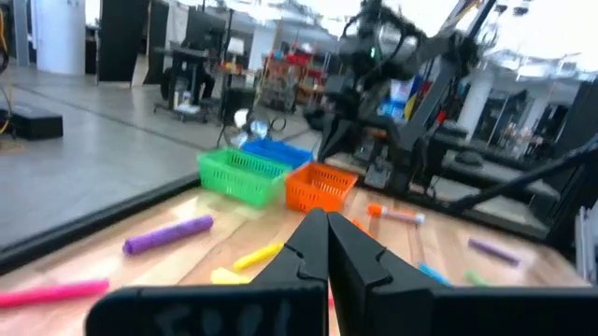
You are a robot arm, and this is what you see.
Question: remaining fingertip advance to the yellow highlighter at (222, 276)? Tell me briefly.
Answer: About 13.9 centimeters along the axis.

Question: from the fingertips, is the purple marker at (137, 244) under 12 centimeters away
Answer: no

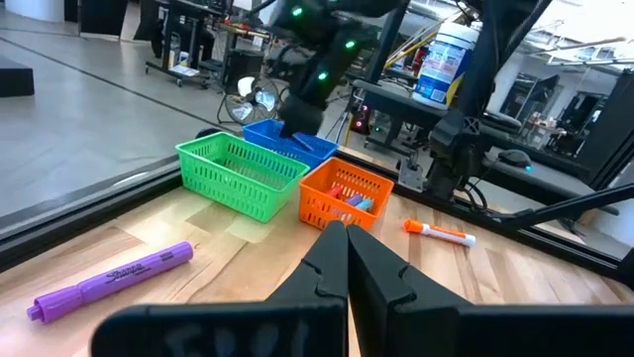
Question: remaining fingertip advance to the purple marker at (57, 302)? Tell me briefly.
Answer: About 8.1 centimeters along the axis.

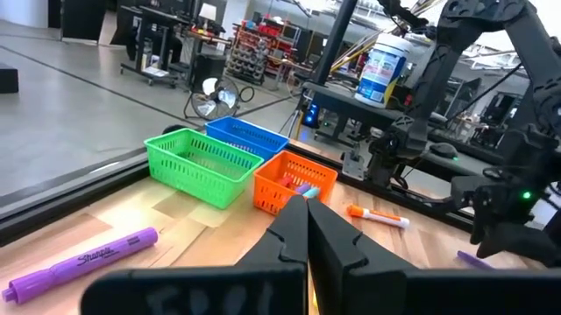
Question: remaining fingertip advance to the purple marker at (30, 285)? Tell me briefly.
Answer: About 7.1 centimeters along the axis.

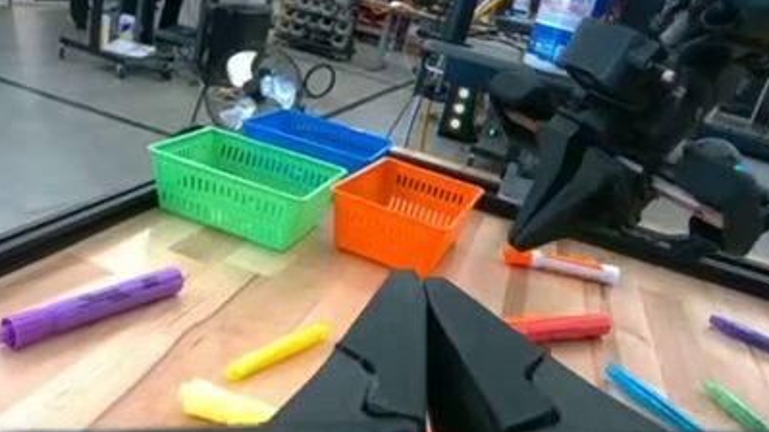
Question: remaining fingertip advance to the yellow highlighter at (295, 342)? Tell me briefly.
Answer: About 17.9 centimeters along the axis.

